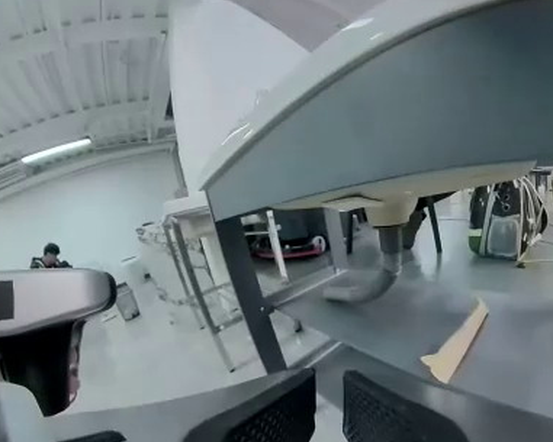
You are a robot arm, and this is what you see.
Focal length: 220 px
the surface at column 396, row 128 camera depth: 11.3 cm
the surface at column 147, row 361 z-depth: 117.6 cm
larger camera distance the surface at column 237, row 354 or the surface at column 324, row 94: the surface at column 237, row 354
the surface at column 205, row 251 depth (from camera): 176.4 cm
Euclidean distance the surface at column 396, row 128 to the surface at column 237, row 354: 124.3 cm
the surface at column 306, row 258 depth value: 143.0 cm
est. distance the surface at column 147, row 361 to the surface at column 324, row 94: 164.8 cm
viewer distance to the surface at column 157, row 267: 166.5 cm
